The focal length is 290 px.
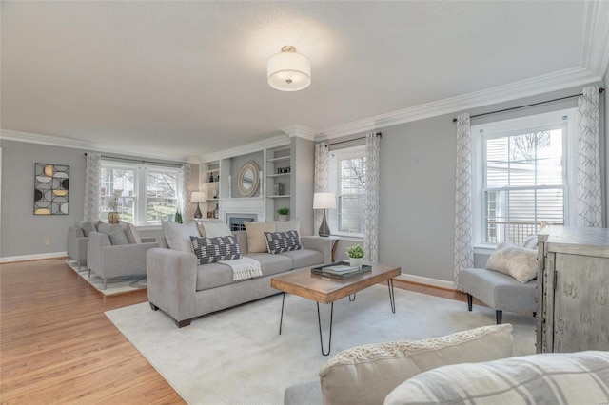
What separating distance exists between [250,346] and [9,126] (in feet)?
20.3

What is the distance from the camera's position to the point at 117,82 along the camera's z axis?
332 cm

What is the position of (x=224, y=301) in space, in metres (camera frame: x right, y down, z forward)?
(-0.81, 1.01, 2.90)

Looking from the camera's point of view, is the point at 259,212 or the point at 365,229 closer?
the point at 365,229

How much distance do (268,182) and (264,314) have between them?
363 centimetres

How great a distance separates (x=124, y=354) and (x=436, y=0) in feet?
11.2

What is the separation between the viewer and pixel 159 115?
14.9 ft

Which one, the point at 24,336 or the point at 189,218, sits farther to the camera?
the point at 189,218

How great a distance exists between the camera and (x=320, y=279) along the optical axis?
2.55 metres

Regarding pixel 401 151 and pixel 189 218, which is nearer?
pixel 401 151

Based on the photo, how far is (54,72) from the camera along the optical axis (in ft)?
10.1

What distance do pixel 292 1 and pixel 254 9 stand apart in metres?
0.29

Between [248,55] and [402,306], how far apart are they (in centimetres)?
304

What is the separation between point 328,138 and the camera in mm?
5395

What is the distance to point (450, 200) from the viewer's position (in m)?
3.93

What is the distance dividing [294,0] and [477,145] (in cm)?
305

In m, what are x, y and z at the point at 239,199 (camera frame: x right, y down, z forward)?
(-1.53, -0.08, 6.73)

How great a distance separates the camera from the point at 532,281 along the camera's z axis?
8.30ft

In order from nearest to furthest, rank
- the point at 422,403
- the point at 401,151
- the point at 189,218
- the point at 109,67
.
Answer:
the point at 422,403, the point at 109,67, the point at 401,151, the point at 189,218

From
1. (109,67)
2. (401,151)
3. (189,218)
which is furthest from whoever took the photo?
(189,218)

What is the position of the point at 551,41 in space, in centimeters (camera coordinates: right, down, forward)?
(218, -142, 252)

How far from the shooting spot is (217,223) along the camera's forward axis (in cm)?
358

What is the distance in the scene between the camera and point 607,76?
8.90ft
